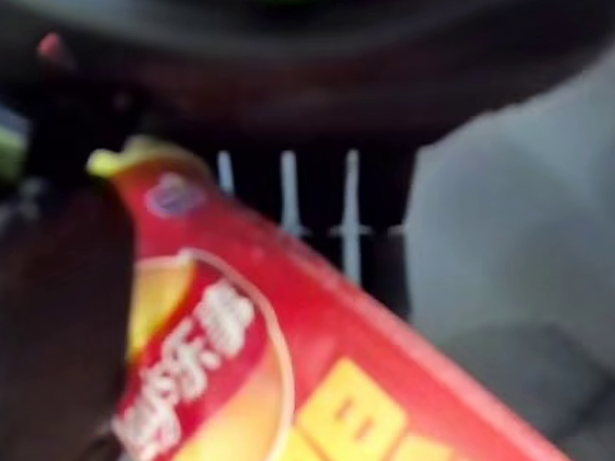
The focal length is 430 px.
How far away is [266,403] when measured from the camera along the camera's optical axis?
0.077m

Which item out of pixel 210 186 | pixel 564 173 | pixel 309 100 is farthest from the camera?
pixel 564 173

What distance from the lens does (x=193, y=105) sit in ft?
0.211

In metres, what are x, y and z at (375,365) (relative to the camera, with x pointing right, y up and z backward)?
(0.012, -0.024, -0.077)

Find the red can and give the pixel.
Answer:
[336,444]

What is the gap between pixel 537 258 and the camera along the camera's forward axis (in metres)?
0.267

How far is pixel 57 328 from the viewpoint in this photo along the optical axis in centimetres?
6.4

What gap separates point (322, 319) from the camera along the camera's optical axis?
7.9 centimetres

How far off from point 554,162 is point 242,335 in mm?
262

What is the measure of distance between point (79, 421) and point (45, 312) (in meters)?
0.023

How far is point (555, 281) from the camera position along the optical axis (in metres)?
0.263

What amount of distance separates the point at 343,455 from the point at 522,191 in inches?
9.66

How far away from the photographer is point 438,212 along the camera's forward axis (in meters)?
0.282

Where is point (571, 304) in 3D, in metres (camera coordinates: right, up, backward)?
(0.159, -0.045, -0.259)

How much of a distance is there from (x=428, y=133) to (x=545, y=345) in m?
0.240

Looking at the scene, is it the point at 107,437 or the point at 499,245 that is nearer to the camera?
the point at 107,437

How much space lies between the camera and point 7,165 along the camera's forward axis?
0.057m

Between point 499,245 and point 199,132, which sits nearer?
point 199,132
